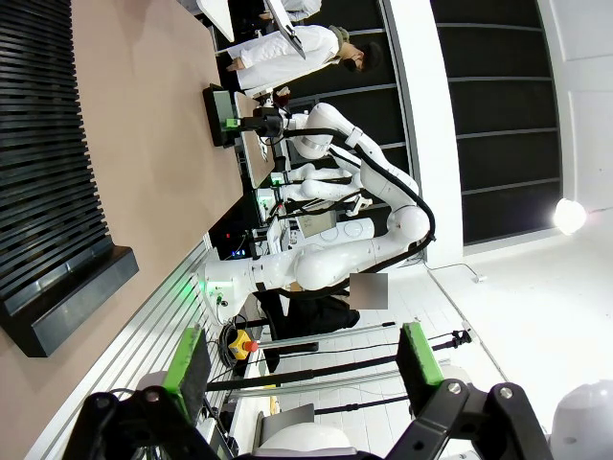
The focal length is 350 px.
ok so pixel (550, 171) and pixel (367, 351), which one is further away from the camera in this shot
Tell me briefly. -> Pixel (550, 171) is farther.
For the log: distance between pixel (550, 171) and pixel (544, 221) in metres? Round it. Tell me briefly. -> Estimated: 0.9 m.
Distance, pixel (460, 289) to pixel (536, 128) in metres? Round it. Tell me briefly. -> That's roughly 2.9 m.
Checking: how far is pixel (488, 146) from my camera right now in metres? Round it. Tell me briefly. -> I'd say 4.7 m.
Is the camera more than 2 m away from pixel (585, 76)? Yes or no? -> yes
Give me the range from the camera to pixel (536, 128). Use metres. Round it. Tell me briefly. -> The depth is 4.5 m.
How far is it from pixel (585, 76) over to pixel (367, 351) in metres? Round it. Tell me briefly. -> I get 5.0 m.
Can you tell me which is farther away, pixel (544, 221) or pixel (460, 289)? Tell me briefly. -> It's pixel (544, 221).
